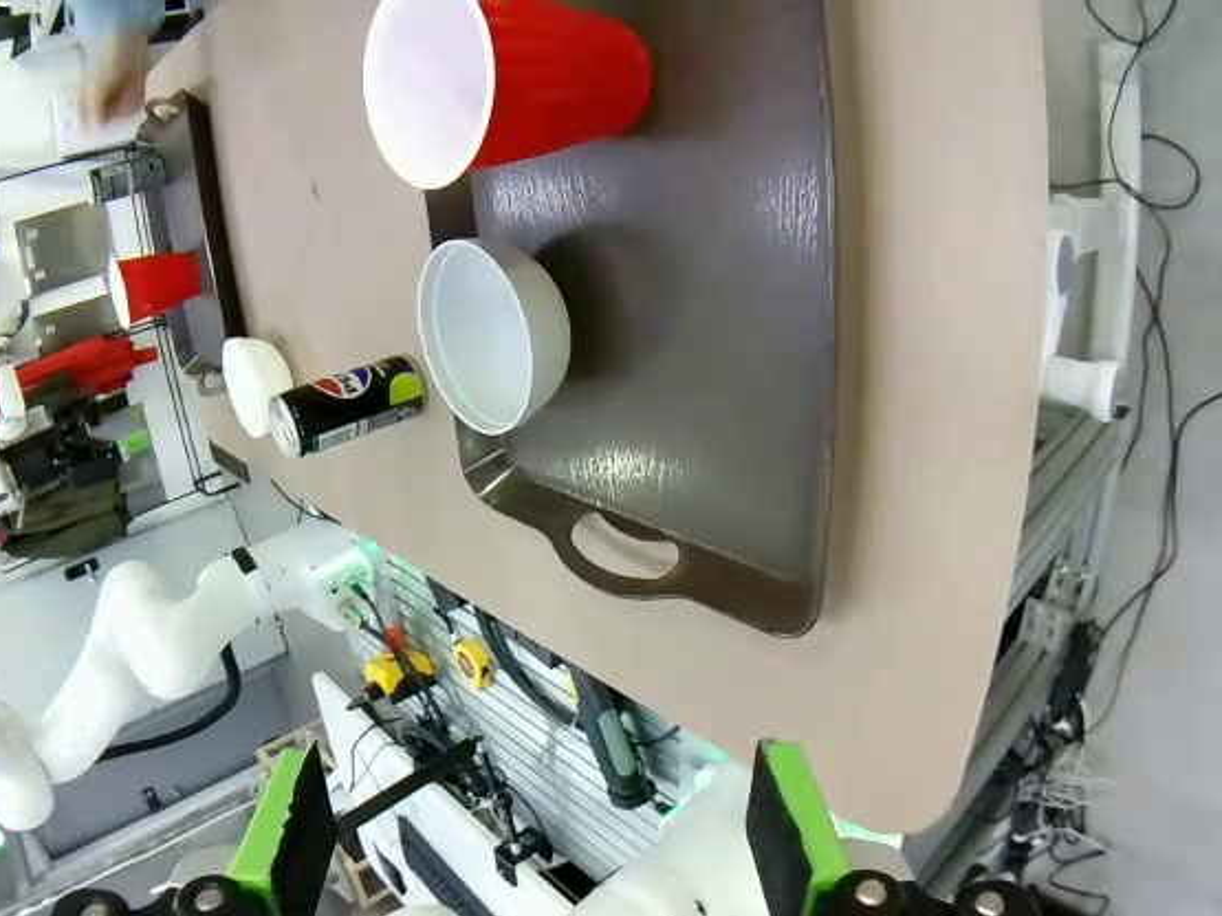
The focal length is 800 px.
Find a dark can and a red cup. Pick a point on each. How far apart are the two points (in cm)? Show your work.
Dark can: pixel (348, 406), depth ≈ 57.9 cm
Red cup: pixel (441, 78), depth ≈ 30.5 cm
Offset in the image plane ≈ 13.7 cm
Depth offset = 57.9 - 30.5 = 27.4 cm
Distance = √(offset in the image plane² + depth offset²) = √(13.7² + 27.4²) = 30.6 cm
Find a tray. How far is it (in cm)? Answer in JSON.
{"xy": [681, 236], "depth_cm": 36.3}
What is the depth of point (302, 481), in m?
0.915
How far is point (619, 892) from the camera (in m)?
0.581
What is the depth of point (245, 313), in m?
0.881
